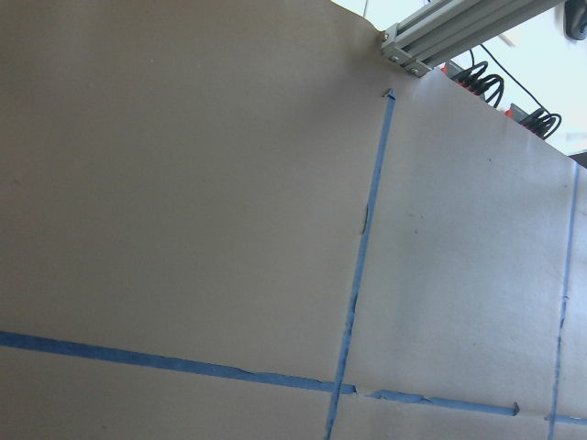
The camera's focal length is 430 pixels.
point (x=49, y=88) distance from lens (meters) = 0.325
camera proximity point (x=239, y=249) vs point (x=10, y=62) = point (x=10, y=62)
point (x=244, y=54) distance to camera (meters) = 0.410
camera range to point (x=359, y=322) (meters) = 0.452
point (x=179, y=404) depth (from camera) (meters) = 0.353
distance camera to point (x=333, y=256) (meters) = 0.443
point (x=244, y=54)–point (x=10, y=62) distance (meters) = 0.194
